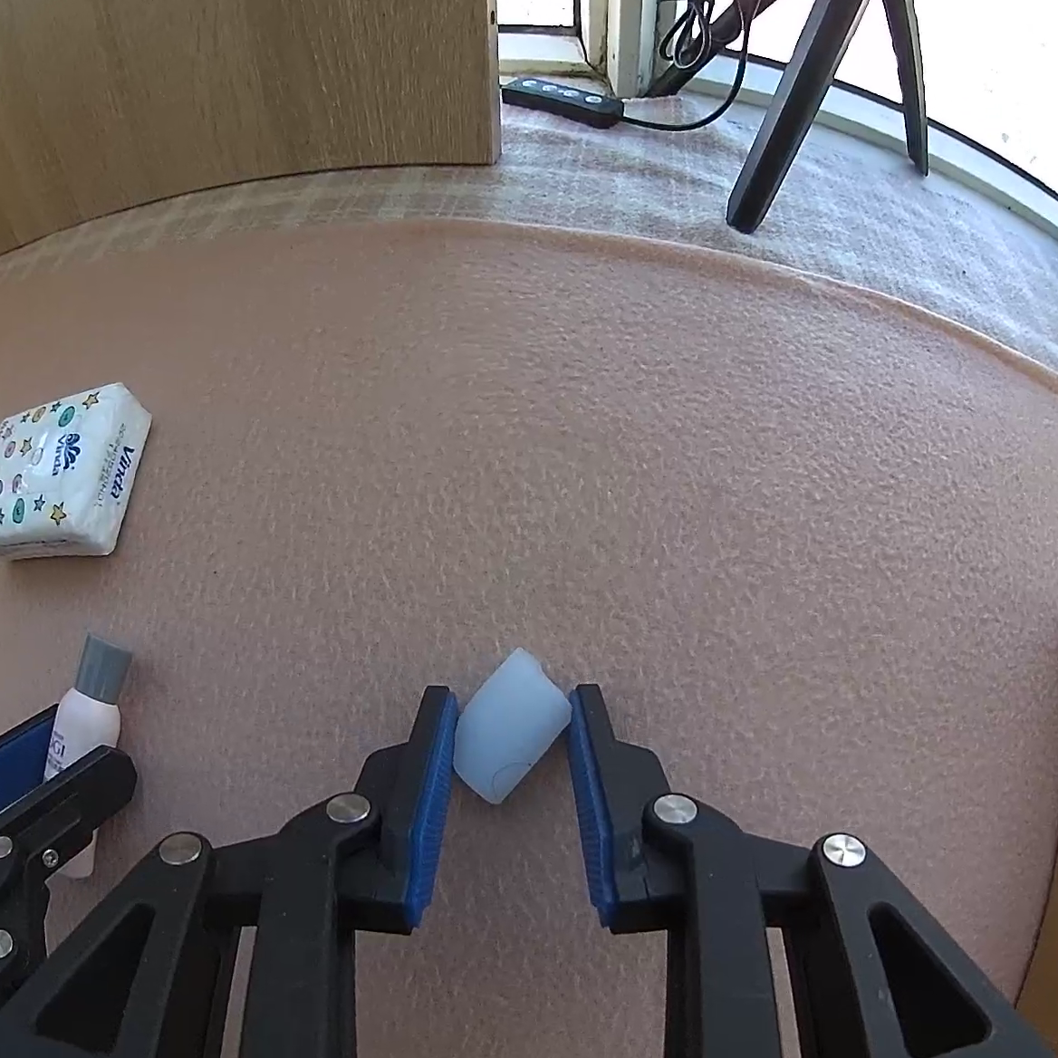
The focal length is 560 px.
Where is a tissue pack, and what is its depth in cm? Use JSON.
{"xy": [58, 473], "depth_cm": 13.1}
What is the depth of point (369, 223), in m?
0.194
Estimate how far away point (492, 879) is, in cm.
11.5
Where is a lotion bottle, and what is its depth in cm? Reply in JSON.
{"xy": [85, 718], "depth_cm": 11.4}
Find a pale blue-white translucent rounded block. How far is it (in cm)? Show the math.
Pixel: (509, 735)
Opposite edges: (472, 696), (541, 758)
Size in pixels = sqrt((541 - 472)^2 + (758 - 696)^2) = 93 px
True size: about 2.0 cm
Distance = focal length * true size / size in pixels = 560 * 2.0 / 93 = 12.0 cm
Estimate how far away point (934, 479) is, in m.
0.142
